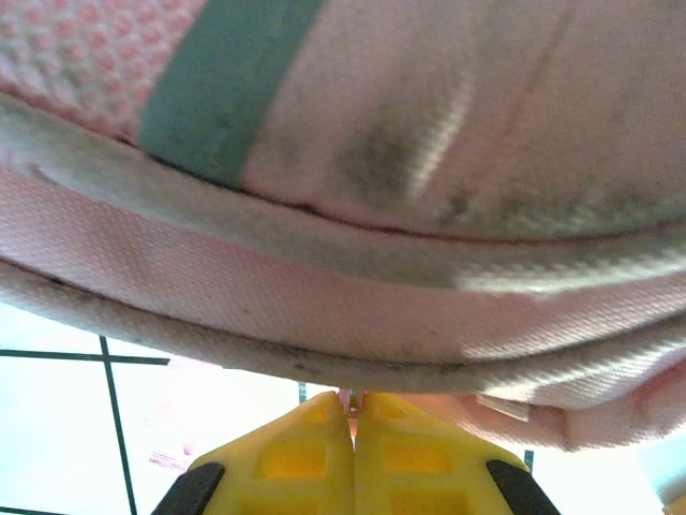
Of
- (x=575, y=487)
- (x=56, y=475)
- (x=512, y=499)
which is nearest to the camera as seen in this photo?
(x=512, y=499)

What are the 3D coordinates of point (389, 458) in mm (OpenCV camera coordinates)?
(8, 33, 70)

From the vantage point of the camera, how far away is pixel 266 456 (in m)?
0.068

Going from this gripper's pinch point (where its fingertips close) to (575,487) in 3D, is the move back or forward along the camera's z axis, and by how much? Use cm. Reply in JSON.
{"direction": "forward", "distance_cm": 8.9}

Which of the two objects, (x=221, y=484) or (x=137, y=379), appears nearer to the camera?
(x=221, y=484)

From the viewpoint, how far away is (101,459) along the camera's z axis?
0.224 meters

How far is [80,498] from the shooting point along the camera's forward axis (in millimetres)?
233

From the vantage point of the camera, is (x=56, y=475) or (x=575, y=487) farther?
(x=56, y=475)

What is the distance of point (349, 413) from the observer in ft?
0.272

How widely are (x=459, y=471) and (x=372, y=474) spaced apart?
0.013 m

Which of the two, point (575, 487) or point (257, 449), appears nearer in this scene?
point (257, 449)

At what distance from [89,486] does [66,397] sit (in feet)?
0.178

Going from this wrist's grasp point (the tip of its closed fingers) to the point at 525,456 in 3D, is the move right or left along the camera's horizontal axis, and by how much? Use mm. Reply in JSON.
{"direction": "right", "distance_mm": 78}

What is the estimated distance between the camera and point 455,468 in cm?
6.2

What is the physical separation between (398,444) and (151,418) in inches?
7.17

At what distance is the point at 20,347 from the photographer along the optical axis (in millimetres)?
215

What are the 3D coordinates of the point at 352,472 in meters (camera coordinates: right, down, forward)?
(0.001, 0.031, 0.061)

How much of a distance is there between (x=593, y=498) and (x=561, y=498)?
1.3 centimetres

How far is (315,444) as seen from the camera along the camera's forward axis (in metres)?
0.070

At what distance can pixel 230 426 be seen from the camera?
202mm

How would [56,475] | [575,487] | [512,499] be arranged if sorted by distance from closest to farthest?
[512,499] < [575,487] < [56,475]

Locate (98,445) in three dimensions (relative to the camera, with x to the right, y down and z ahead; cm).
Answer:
(-13.0, 9.7, 22.2)

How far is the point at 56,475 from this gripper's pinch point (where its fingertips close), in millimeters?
229

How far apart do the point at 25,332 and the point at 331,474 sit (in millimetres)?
220

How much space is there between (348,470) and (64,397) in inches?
8.56

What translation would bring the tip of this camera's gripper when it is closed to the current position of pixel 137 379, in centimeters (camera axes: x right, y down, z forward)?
(-10.3, 2.3, 11.4)

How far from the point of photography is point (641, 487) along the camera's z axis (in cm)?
17.7
